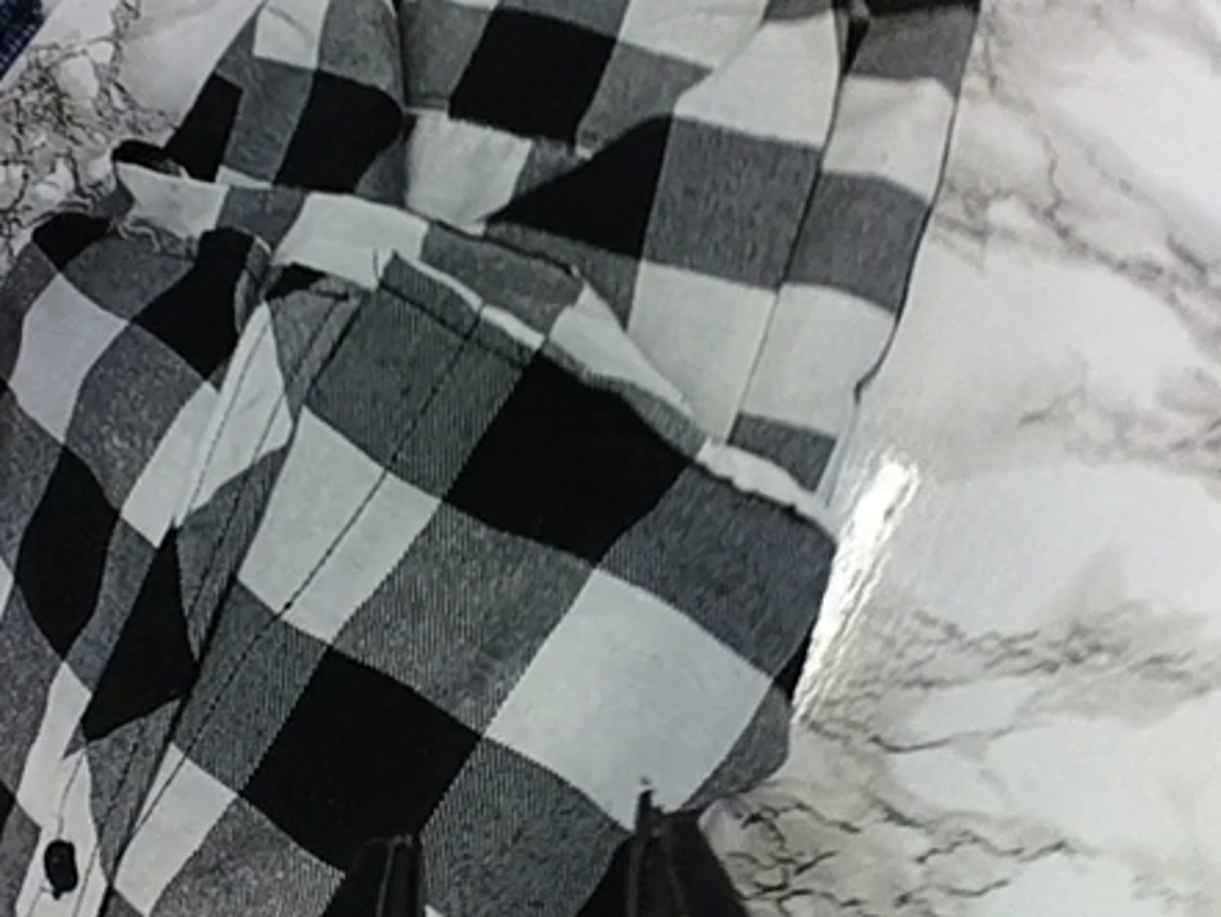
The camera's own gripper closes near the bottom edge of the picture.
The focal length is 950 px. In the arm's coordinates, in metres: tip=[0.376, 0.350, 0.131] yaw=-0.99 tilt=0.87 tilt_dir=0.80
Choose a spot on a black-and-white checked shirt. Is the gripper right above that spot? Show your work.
Black-and-white checked shirt: pixel (363, 498)
Going straight down, the gripper lands at: (605, 832)
Offset right in the image ~ -0.047 m
Offset up in the image ~ 0.067 m
Image right, in the arm's axes = (cos(yaw), sin(yaw)) = (cos(-0.99), sin(-0.99)) = (0.549, -0.836)
Image up, in the arm's axes = (-sin(yaw), cos(yaw)) = (0.836, 0.549)
Move = offset right * image right + offset up * image up = -0.047 * (0.549, -0.836) + 0.067 * (0.836, 0.549) = (0.030, 0.076) m
New position = tip + move = (0.376, 0.350) + (0.030, 0.076) = (0.406, 0.426) m
Distance to move = sqrt(0.030**2 + 0.076**2) = 0.082 m
Lined up (within 0.02 m)? 0.082 >= 0.02, so no
